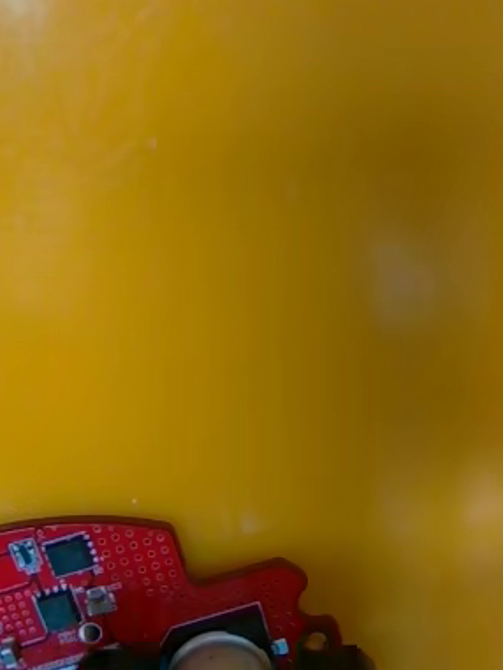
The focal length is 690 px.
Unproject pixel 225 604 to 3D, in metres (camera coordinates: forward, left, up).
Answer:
(0.101, 0.004, -0.040)

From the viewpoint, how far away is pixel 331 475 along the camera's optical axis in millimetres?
101

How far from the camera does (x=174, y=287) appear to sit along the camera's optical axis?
8.7cm

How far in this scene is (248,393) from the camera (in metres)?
0.09

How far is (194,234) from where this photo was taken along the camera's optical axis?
8.5 cm

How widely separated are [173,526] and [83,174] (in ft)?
0.17

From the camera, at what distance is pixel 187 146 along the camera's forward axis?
81 millimetres

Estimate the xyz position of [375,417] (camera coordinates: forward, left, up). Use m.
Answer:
(0.098, -0.017, -0.012)

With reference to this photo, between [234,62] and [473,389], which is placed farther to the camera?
[473,389]

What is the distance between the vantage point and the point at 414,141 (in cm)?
8.5

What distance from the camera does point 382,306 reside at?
0.302 feet

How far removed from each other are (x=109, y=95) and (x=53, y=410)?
41 millimetres

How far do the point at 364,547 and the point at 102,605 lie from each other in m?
0.04

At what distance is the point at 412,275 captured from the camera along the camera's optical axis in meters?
0.09

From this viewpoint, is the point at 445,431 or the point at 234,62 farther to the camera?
the point at 445,431

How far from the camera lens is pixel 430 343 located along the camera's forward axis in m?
0.10

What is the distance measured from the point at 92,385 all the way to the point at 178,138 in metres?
0.03

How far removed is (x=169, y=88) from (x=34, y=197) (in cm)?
2.0

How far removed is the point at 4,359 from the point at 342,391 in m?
0.04

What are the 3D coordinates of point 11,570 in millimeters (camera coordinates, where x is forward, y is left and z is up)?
(96, 34, -33)
